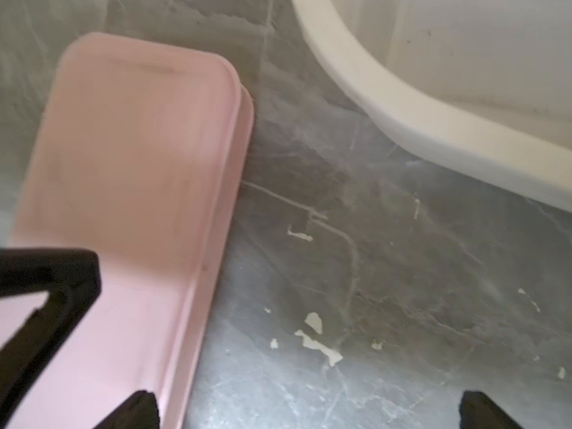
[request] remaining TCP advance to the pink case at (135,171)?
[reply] About 7.5 centimeters, forward only.
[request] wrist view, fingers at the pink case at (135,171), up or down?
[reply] Shift up, then it points at the pink case at (135,171).
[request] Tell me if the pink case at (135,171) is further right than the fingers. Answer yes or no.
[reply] no
